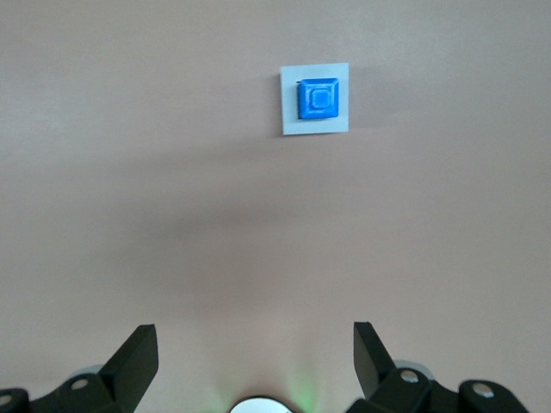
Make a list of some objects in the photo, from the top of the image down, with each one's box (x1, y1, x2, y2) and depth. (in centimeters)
- light blue square block: [281, 63, 349, 135], 44.9 cm
- blue square block: [298, 78, 338, 120], 44.0 cm

